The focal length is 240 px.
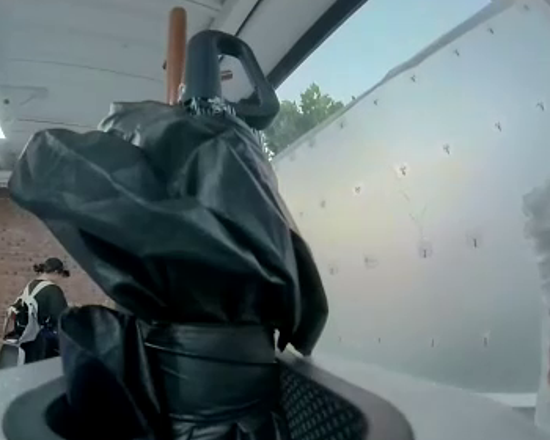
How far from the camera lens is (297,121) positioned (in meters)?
1.376

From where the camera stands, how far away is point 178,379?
0.235 ft

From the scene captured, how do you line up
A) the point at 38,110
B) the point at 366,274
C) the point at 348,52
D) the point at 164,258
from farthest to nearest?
the point at 38,110, the point at 348,52, the point at 366,274, the point at 164,258

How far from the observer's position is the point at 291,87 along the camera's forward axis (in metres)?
1.437

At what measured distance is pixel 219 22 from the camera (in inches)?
48.65

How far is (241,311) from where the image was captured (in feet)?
0.284

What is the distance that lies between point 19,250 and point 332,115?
2989 millimetres

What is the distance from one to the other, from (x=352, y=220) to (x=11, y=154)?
9.970 ft

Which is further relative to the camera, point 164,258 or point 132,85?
point 132,85

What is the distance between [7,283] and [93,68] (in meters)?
2.248

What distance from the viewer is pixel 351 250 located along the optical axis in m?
1.052

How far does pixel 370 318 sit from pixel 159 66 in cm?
202.8

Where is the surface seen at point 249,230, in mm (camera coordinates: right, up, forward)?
(-9, -4, 87)

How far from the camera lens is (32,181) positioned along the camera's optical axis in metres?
0.053

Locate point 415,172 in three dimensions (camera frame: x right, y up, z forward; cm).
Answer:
(52.9, 17.7, 87.1)

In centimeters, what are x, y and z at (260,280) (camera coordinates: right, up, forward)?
(-0.5, -2.3, 8.8)

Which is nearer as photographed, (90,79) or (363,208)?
(363,208)

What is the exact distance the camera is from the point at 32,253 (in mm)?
1590

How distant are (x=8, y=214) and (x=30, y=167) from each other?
302.2cm

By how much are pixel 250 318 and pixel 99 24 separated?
1853mm

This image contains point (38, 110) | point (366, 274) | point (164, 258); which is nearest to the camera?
point (164, 258)

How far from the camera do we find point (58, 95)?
1.253 metres
